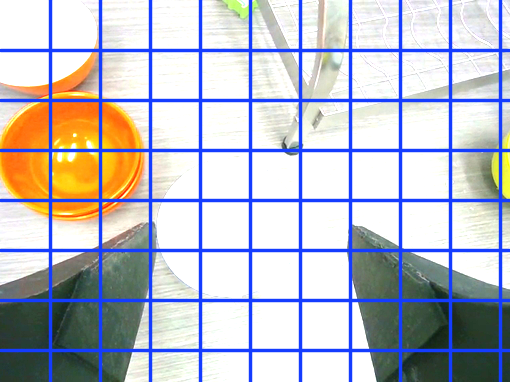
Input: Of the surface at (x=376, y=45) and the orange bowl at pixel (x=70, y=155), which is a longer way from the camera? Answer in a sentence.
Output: Checking the surface at (x=376, y=45) against the orange bowl at pixel (x=70, y=155), the farther from the camera turns out to be the surface at (x=376, y=45).
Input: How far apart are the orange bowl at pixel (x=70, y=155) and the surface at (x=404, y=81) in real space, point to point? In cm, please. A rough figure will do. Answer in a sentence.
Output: In the real scene, the orange bowl at pixel (x=70, y=155) and the surface at (x=404, y=81) are separated by 40 cm, point to point.
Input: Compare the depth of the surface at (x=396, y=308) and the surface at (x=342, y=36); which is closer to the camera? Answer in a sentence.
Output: Of the surface at (x=396, y=308) and the surface at (x=342, y=36), the camera is closer to the surface at (x=396, y=308).
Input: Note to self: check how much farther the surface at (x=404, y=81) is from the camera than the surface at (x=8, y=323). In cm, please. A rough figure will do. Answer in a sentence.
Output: In this image, the surface at (x=404, y=81) is behind the surface at (x=8, y=323) by roughly 38 cm.
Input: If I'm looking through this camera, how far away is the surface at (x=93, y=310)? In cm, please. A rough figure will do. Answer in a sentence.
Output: The surface at (x=93, y=310) has a depth from the camera of 9 cm.
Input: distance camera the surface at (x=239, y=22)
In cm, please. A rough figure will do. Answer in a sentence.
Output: The photo places the surface at (x=239, y=22) at a depth of 44 cm.
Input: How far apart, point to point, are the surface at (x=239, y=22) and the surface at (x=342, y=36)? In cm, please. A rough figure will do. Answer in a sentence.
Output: Measured in 3D, the distance from the surface at (x=239, y=22) to the surface at (x=342, y=36) is 24 cm.
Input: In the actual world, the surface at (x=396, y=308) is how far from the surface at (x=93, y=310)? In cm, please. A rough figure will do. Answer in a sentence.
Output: The distance of the surface at (x=396, y=308) from the surface at (x=93, y=310) is about 8 cm.
